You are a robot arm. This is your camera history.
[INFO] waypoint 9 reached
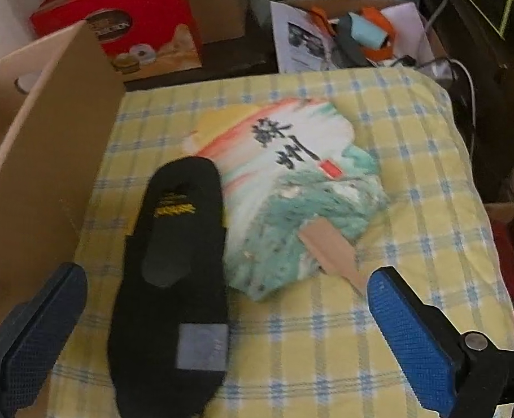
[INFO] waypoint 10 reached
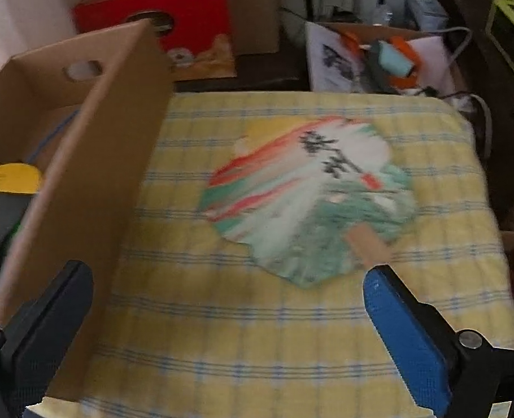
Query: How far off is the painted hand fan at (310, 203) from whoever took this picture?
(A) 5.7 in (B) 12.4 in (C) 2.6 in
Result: (B) 12.4 in
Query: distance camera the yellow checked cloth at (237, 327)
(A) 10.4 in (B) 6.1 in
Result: (A) 10.4 in
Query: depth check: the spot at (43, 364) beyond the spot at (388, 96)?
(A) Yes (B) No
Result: (B) No
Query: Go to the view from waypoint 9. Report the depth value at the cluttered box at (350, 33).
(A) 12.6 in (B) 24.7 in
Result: (B) 24.7 in
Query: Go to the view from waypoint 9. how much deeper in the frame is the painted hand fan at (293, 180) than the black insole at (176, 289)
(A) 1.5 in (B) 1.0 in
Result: (A) 1.5 in
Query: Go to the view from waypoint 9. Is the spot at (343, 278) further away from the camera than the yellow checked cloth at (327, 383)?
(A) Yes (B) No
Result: (A) Yes
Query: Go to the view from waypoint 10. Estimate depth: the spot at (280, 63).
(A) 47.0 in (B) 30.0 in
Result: (B) 30.0 in
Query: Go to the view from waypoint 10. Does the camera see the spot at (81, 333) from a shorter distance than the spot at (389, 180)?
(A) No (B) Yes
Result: (B) Yes
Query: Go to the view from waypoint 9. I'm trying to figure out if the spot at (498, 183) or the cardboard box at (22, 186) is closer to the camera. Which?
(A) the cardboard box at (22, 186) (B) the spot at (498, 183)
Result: (A) the cardboard box at (22, 186)
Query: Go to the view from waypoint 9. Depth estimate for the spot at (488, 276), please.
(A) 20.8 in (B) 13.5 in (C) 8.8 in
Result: (C) 8.8 in
